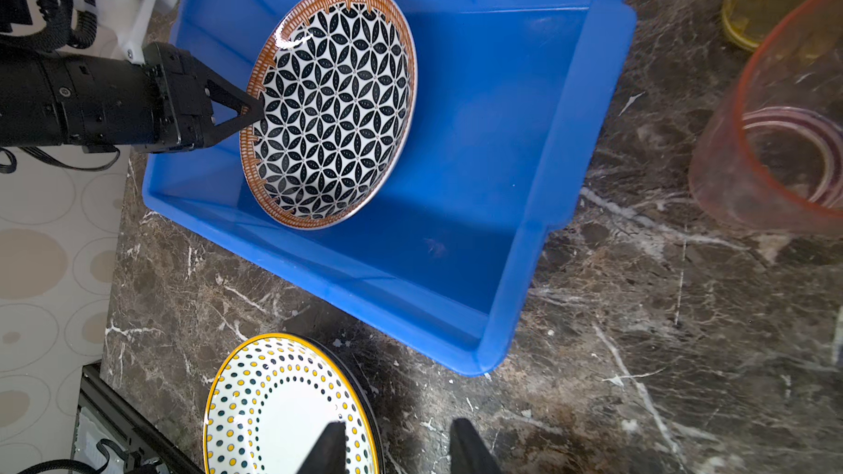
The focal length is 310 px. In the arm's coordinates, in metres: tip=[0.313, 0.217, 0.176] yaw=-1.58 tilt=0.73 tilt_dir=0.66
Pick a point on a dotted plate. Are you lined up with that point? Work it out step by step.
Dotted plate: at (283, 390)
Spot straight below the gripper: (461, 379)
Error right in the image ≈ -0.209 m
Error up in the image ≈ -0.056 m
Image right, in the arm's axes = (cos(yaw), sin(yaw)) = (cos(-1.58), sin(-1.58)) = (-0.009, -1.000)
Image up, in the arm's axes = (-sin(yaw), cos(yaw)) = (1.000, -0.009)
Move = error right · image right + error up · image up = -0.209 · (-0.009, -1.000) + (-0.056) · (1.000, -0.009) = (-0.054, 0.210) m
Target = tip + move = (0.313, 0.217) + (-0.054, 0.210) = (0.259, 0.427) m
Distance to move = √((-0.054)² + 0.210²) = 0.217 m
Lined up (within 0.02 m)? 0.217 ≥ 0.02, so no
